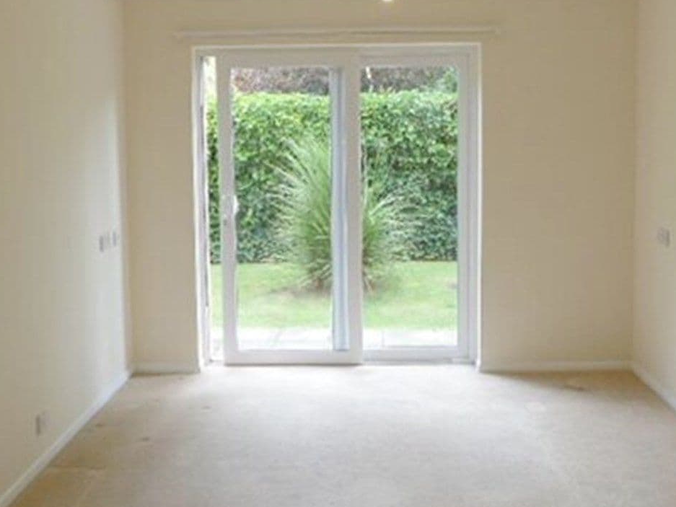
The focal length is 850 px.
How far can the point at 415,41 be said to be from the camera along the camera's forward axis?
496 centimetres

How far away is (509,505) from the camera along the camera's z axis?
334cm

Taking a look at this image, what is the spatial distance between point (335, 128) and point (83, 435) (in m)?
2.30

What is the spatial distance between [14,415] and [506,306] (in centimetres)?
291

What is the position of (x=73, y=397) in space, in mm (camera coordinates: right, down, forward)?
(-1288, 700, 4184)

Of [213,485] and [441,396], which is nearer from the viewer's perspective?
[213,485]

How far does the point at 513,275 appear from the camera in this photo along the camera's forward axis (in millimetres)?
5139

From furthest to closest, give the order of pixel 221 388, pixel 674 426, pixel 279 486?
pixel 221 388, pixel 674 426, pixel 279 486

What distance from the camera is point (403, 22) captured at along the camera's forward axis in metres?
4.96

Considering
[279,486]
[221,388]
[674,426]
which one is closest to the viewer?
[279,486]

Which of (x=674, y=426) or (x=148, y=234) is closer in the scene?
(x=674, y=426)

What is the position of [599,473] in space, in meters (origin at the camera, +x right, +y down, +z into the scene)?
(1.11, 0.93, 3.63)

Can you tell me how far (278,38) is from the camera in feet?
16.3

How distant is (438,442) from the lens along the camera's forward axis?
402 cm

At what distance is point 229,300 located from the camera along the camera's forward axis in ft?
17.6

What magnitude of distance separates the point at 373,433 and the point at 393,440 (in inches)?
5.0

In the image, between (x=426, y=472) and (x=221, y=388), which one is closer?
(x=426, y=472)

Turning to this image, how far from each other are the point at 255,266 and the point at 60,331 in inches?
61.9

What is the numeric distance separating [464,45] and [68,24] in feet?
7.52

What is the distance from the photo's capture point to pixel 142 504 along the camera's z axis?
3392mm

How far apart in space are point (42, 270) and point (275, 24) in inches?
82.9

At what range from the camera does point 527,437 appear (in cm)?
407

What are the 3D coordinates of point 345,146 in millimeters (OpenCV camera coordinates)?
(45, -660, 5178)
